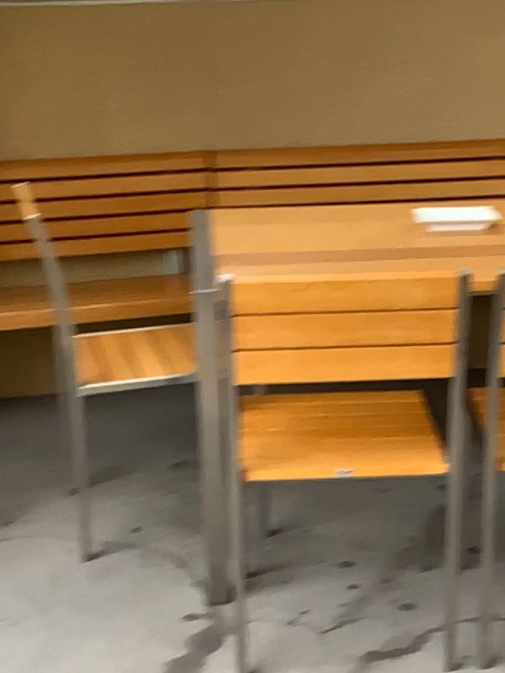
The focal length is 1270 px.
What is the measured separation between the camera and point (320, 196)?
4.08 metres

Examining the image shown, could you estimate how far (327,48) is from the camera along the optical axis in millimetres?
4207

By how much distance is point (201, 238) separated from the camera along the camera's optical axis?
2.51 meters

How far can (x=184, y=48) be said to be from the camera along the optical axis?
13.6ft

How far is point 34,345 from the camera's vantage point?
4113mm

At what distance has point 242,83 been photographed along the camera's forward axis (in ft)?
13.7

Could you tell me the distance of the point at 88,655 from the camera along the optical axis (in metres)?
2.66

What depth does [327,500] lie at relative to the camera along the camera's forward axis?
324cm

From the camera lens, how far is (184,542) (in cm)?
319

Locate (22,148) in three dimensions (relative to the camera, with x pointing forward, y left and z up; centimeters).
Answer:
(409, 72, 59)
